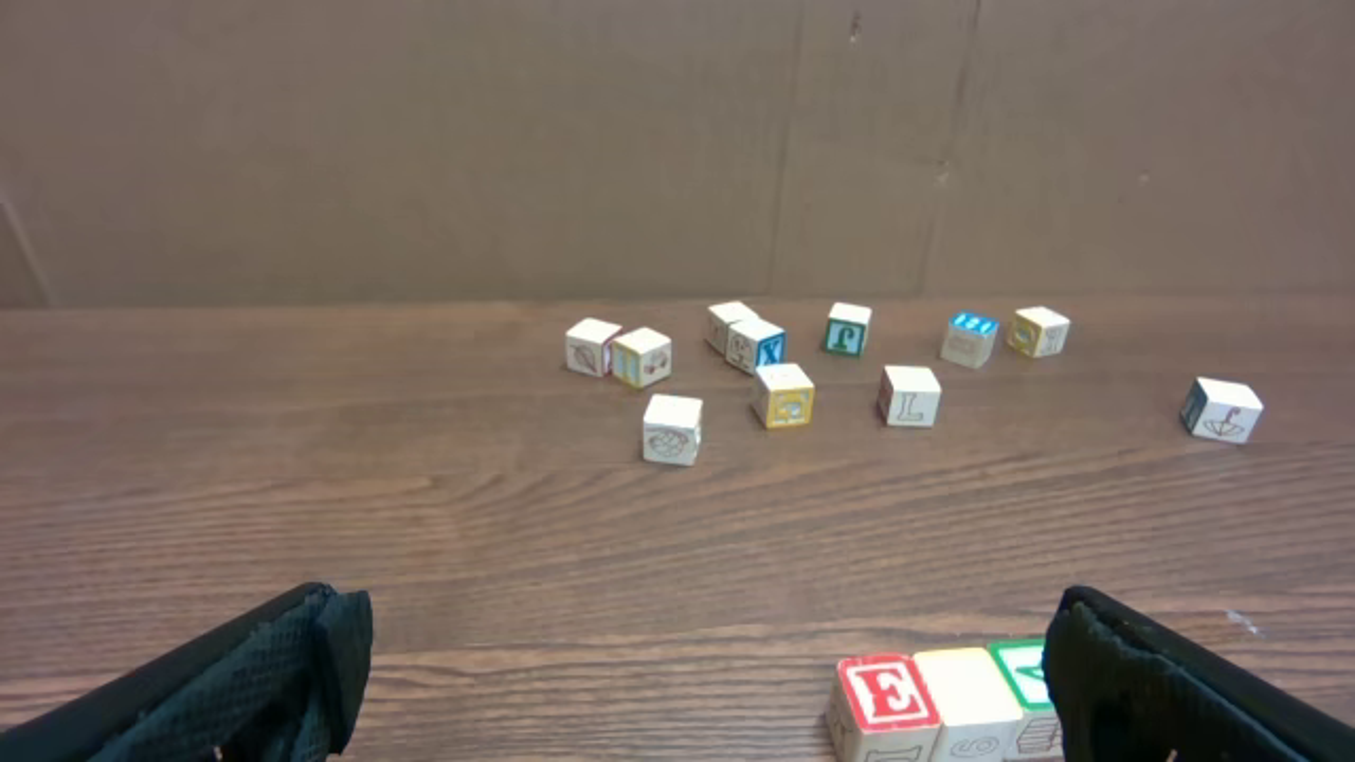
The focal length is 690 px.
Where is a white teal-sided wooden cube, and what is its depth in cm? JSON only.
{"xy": [1220, 413], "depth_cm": 43.9}
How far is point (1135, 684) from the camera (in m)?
0.067
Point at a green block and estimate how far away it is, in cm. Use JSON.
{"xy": [1019, 655], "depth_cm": 8.9}
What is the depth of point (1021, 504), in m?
0.386
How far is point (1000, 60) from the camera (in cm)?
55.4
